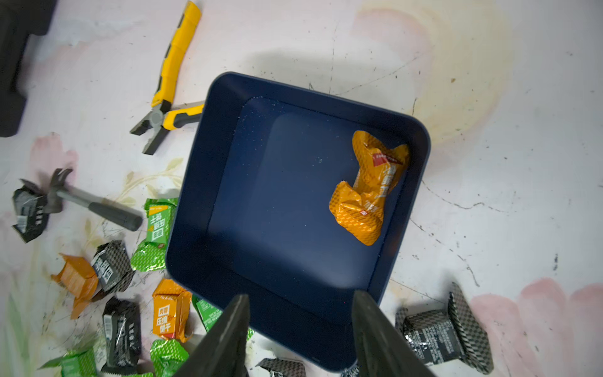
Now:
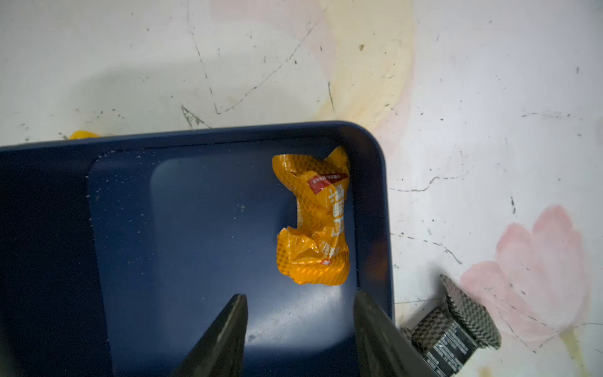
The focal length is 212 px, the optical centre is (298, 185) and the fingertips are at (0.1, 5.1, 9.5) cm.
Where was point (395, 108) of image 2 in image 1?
[464, 134]
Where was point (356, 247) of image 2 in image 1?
[390, 223]
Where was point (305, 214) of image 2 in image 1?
[361, 182]
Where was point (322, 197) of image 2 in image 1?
[378, 170]
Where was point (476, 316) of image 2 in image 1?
[475, 336]
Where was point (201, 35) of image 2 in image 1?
[339, 42]
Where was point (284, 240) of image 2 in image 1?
[340, 188]
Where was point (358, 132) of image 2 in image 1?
[418, 128]
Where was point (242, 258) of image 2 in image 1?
[308, 192]
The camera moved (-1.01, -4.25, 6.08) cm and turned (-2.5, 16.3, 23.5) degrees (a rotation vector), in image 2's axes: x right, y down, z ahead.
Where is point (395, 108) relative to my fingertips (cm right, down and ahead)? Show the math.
Match in image 1: (464, 134)
Lens distortion: small
With the camera's turn undone = (464, 134) rotated by (2.5, -16.3, -23.5) degrees = (356, 89)
Parallax in x = 356 - 395 = -39 px
Pixels from centre = 356 - 298 = 58 px
Depth = (focal length · move right - pixels from centre · move ahead) / parallax = (212 · (-1.01) - 58 · 6.08) / (-39) = (-214.12 - 352.64) / (-39) = -566.76 / (-39) = 14.5 cm
Right of the camera ≈ 6.7 cm
Down from the camera ≈ -4.9 cm
From the fingertips = (right, down, depth) - fingertips = (6.7, -4.9, 14.5) - (0.1, 5.1, 9.5) = (6.6, -10.0, 5.0) cm
Between the fingers? no
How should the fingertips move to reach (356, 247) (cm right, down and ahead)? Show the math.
Match in image 1: (390, 223)
Lens distortion: small
With the camera's turn undone = (390, 223) rotated by (2.5, -16.3, -23.5) degrees = (331, 186)
Parallax in y = 186 - 247 = -61 px
Pixels from centre = 186 - 185 = 1 px
Depth = (focal length · move down - pixels from centre · move ahead) / parallax = (212 · (-4.25) - 1 · 6.08) / (-61) = (-901 - 6.08) / (-61) = -907.08 / (-61) = 14.9 cm
Right of the camera ≈ 4.1 cm
Down from the camera ≈ 4.1 cm
From the fingertips = (right, down, depth) - fingertips = (4.1, 4.1, 14.9) - (0.1, 5.1, 9.5) = (4.0, -1.0, 5.4) cm
Between the fingers? no
